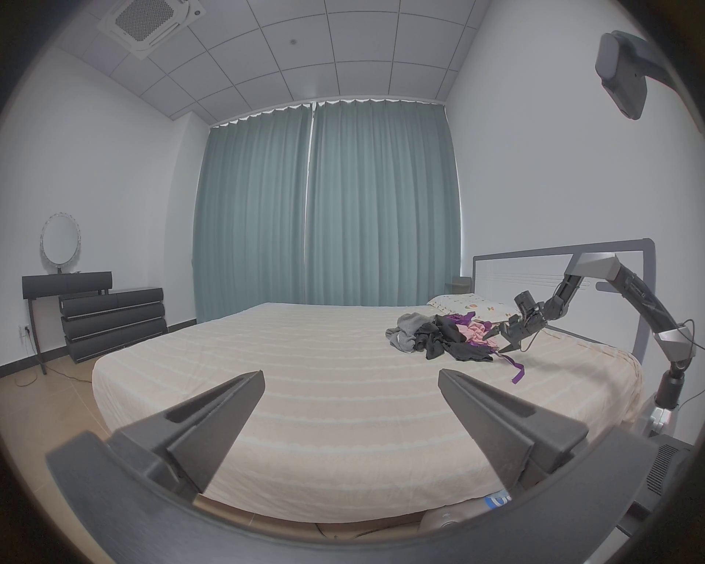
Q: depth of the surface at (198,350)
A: 593 mm.
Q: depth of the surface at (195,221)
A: 2048 mm.
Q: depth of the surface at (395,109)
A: 1821 mm.
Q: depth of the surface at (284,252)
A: 2000 mm.
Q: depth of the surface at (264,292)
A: 2043 mm.
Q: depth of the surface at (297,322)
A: 1080 mm.
